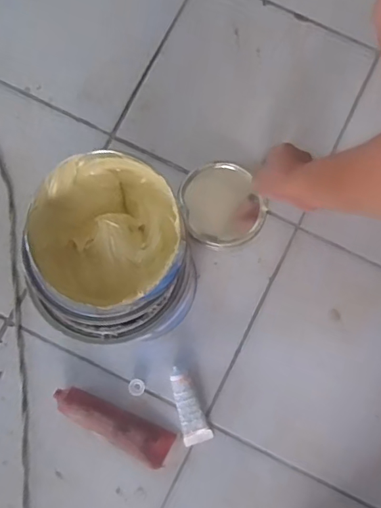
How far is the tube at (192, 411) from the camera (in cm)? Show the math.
Edges: (174, 366), (204, 441)
Real size: about 10.8 cm
Apparent size = sqrt((204 - 174)^2 + (441 - 366)^2) = 81 px
Focal length: about 490 px
Depth = focal length * real size / apparent size = 490 * 10.8 / 81 = 65.3 cm
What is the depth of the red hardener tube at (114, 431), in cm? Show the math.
Edges: (53, 395), (169, 452)
Real size: about 16.9 cm
Apparent size = sqrt((169 - 53)^2 + (452 - 395)^2) = 129 px
Depth = focal length * real size / apparent size = 490 * 16.9 / 129 = 64.2 cm
